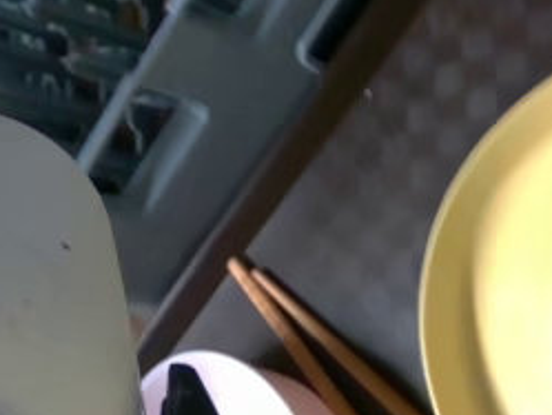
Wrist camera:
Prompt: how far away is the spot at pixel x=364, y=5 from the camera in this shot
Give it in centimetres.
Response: Its depth is about 31.7 cm.

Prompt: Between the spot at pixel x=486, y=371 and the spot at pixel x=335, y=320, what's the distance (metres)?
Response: I'd say 0.068 m.

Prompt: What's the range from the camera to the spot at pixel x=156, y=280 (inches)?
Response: The depth is 14.5 in.

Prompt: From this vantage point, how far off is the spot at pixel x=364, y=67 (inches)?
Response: That's 12.8 in.

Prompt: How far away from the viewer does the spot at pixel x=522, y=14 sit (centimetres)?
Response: Its depth is about 28.9 cm.

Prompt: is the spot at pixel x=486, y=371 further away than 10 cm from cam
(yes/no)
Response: Yes

